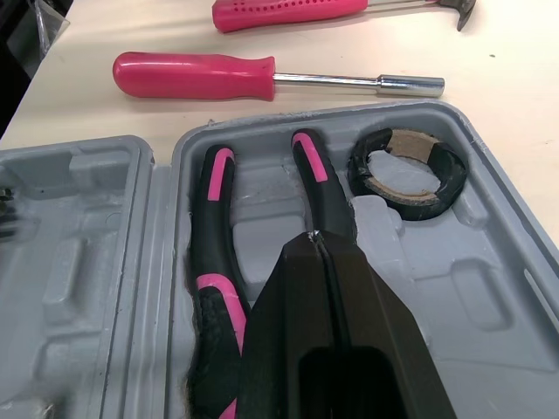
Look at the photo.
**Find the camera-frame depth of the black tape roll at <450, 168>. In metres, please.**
That's 0.134 metres.

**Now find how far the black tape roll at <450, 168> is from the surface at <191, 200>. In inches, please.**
Close to 4.0 inches.

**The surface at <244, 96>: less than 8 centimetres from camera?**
No

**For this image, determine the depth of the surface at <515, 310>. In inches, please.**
Depth: 4.4 inches.

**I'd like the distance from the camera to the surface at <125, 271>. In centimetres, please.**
I'd say 10.8 centimetres.

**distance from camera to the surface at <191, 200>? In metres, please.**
I'd say 0.129 metres.

